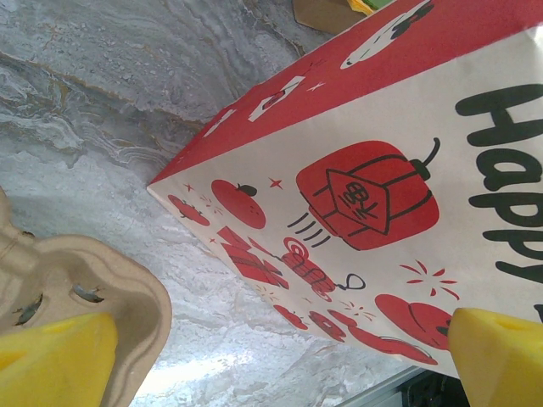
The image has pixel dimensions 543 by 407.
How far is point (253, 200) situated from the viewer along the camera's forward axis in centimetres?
18.3

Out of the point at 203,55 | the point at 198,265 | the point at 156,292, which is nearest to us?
the point at 156,292

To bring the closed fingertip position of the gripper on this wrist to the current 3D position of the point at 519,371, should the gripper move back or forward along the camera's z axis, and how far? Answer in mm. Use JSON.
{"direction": "back", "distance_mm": 26}

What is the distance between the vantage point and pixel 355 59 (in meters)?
0.129

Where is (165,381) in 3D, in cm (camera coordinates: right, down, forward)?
(-8.7, 14.2, 26.3)

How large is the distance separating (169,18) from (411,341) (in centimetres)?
31.7

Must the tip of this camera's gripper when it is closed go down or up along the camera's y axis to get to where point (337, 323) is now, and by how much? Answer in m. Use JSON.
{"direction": "down", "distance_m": 0.052}

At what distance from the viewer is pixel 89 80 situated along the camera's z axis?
251 mm

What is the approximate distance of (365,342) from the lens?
23.6 centimetres

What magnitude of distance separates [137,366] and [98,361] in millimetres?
138

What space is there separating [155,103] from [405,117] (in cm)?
23.9

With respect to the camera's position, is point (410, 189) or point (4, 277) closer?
point (410, 189)

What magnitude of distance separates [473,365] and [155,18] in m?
0.326

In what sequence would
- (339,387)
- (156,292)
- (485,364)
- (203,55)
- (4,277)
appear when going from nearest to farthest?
1. (485,364)
2. (4,277)
3. (156,292)
4. (203,55)
5. (339,387)

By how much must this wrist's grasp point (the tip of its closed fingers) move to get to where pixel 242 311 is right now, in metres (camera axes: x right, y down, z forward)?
(-0.032, 0.065, 0.217)

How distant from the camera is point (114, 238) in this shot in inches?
9.89

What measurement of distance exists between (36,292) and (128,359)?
0.072m

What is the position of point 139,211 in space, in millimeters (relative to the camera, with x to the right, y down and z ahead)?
(-108, 6, 264)

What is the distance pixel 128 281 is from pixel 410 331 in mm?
169

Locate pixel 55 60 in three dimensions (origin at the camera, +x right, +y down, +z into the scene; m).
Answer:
(-0.160, -0.104, 0.239)

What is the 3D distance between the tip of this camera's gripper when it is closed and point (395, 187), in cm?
6.0

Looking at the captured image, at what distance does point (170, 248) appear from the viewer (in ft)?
0.906

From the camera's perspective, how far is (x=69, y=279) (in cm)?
22.2

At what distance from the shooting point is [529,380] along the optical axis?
0.065m

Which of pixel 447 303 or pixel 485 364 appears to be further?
pixel 447 303

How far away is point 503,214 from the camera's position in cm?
9.6

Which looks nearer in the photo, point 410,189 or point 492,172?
point 492,172
